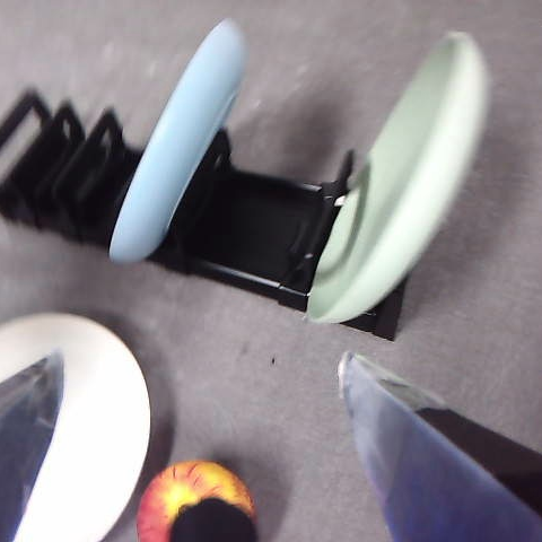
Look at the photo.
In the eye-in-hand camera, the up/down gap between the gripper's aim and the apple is 16.3cm down.
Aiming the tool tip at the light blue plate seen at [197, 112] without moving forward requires 0.4cm to the left and 5.0cm up.
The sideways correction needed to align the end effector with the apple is 0.9cm to the left.
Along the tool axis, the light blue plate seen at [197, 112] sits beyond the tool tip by 20.5cm.
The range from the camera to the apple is 31.2cm.
